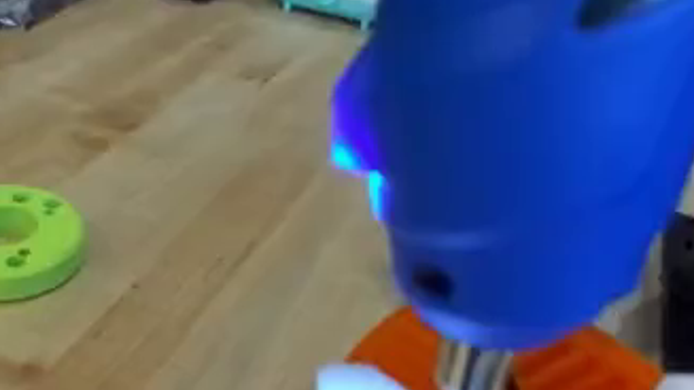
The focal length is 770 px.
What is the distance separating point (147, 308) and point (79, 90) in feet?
0.864

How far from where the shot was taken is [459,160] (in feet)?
0.312

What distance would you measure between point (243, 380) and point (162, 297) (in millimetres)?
73

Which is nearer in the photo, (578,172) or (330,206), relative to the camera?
(578,172)

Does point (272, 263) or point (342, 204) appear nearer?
point (272, 263)

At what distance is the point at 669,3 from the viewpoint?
0.087 metres

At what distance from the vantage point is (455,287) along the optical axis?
4.06 inches

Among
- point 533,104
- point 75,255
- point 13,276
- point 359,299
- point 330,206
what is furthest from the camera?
point 330,206

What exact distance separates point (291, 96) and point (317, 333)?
0.296 meters

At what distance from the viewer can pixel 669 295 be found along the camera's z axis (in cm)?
49.3

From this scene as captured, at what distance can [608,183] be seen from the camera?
3.69 inches

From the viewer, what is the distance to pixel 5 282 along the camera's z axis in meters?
0.377

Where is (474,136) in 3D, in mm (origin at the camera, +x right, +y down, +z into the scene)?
(15, -7, 93)

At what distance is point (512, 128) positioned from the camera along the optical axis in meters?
0.091

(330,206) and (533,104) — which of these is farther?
(330,206)

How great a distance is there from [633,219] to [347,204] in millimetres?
433

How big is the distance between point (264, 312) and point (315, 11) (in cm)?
49.7

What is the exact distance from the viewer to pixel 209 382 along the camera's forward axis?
14.48 inches

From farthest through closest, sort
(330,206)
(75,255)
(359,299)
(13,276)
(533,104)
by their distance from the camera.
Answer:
(330,206), (359,299), (75,255), (13,276), (533,104)

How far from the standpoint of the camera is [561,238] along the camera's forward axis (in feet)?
0.317

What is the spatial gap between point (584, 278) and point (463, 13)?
0.121 ft

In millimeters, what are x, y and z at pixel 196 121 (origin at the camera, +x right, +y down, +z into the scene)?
(-116, -55, 591)

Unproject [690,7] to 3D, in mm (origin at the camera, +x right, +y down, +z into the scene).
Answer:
(36, -20, 88)
